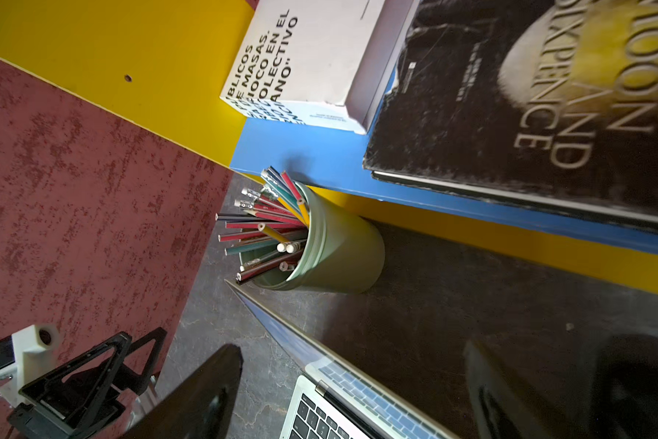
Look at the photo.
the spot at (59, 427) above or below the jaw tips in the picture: below
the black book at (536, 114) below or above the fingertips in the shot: above
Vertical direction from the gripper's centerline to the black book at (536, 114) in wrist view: up
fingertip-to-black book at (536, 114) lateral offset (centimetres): right: 10.4
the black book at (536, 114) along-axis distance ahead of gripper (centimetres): 8.6
